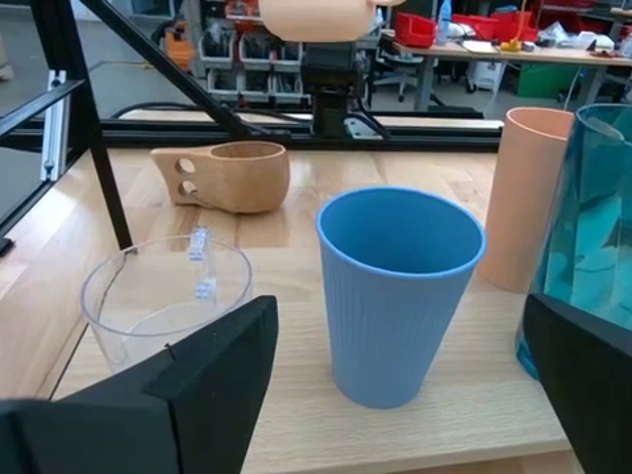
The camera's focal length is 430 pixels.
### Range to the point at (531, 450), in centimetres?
22.4 centimetres

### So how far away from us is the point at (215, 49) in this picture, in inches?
82.0 inches

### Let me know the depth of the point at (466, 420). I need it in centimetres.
23.2 centimetres

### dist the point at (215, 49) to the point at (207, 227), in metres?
1.863 metres

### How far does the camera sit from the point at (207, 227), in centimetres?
48.1 centimetres

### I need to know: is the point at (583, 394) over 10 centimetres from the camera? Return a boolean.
false

